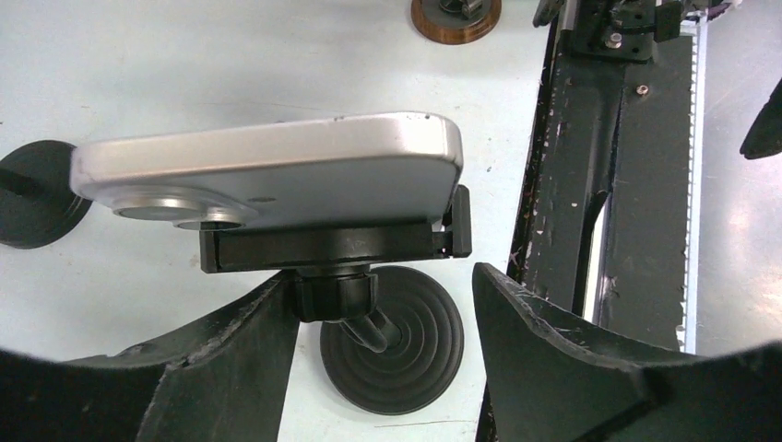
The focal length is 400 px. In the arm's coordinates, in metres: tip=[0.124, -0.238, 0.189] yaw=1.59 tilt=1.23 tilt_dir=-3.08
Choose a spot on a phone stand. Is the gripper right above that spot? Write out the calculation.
Phone stand: pixel (41, 209)
Spot straight below the gripper: (387, 268)
Error right in the image ≈ -0.354 m
Error up in the image ≈ 0.106 m
Image right, in the arm's axes = (cos(yaw), sin(yaw)) = (cos(1.59), sin(1.59)) = (-0.019, 1.000)
Image up, in the arm's axes = (-sin(yaw), cos(yaw)) = (-1.000, -0.019)
Move = error right × image right + error up × image up = -0.354 × (-0.019, 1.000) + 0.106 × (-1.000, -0.019) = (-0.099, -0.356) m
Target = tip + move = (0.124, -0.238) + (-0.099, -0.356) = (0.025, -0.594) m
Distance to move = √((-0.099)² + (-0.356)²) = 0.370 m
Lined up (within 0.02 m)? 0.370 ≥ 0.02, so no
